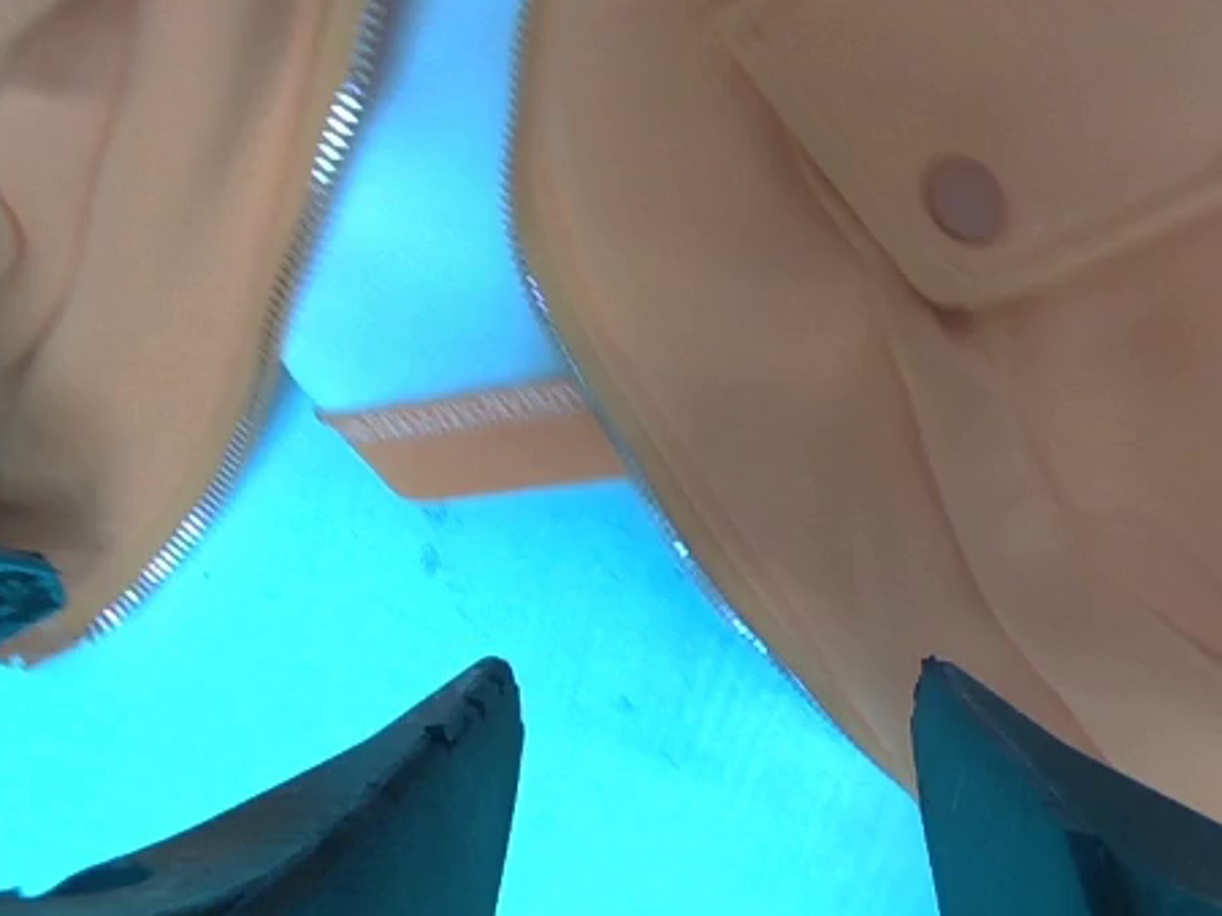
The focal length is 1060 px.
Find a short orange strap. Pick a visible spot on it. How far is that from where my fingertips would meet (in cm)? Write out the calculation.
Where the fingertips would meet: at (717, 683), depth: about 14.9 cm
Short orange strap: at (467, 429), depth: about 22.3 cm
Ahead = object depth - fingertip depth = 22.3 - 14.9 = 7.4 cm
Right of the fingertips: about -5.4 cm
Down from the fingertips: about -4.5 cm
Distance = sqrt(ahead^2 + right^2 + down^2) = sqrt(7.4^2 + (-5.4)^2 + (-4.5)^2) = 10.2 cm
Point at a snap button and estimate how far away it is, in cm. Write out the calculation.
Pixel: (960, 201)
Edges: (933, 167), (998, 233)
Size in the image = sqrt((998 - 933)^2 + (233 - 167)^2) = 93 px
True size: about 1.7 cm
Distance from the camera = focal length * true size / size in the image = 1060 * 1.7 / 93 = 19.4 cm
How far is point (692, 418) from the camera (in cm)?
20.6
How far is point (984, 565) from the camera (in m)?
0.207
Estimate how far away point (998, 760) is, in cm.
10.4
